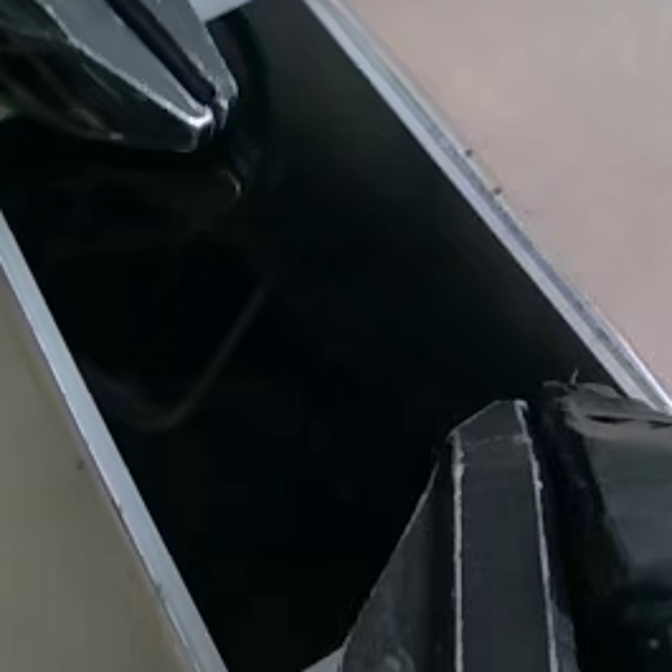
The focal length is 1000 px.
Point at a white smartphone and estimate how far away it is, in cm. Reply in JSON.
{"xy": [267, 338], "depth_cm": 11.2}
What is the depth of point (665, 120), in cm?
12.8
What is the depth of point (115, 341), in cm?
11.3
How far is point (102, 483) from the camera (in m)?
0.106
